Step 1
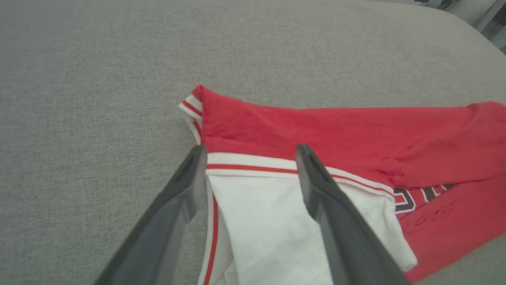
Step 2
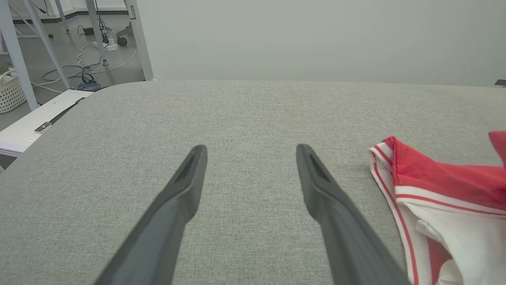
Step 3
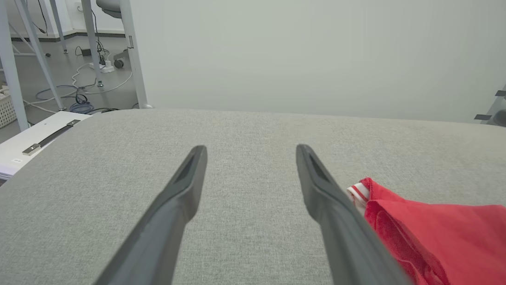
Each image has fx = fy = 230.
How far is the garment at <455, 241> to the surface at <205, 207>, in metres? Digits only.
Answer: 0.252
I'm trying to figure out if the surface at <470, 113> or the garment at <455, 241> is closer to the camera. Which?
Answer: garment at <455, 241>
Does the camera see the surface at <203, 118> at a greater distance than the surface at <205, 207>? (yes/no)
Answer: Yes
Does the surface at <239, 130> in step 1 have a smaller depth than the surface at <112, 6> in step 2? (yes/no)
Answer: Yes
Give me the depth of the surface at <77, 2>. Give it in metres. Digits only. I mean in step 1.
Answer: 0.259
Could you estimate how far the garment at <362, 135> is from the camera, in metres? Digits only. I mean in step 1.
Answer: 0.235
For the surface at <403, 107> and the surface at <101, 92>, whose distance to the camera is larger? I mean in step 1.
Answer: surface at <403, 107>
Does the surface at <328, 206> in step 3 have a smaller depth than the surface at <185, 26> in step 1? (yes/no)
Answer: Yes
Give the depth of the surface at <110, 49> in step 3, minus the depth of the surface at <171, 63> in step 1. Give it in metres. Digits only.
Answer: 1.874
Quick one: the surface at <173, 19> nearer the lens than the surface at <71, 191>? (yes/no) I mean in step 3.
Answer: No
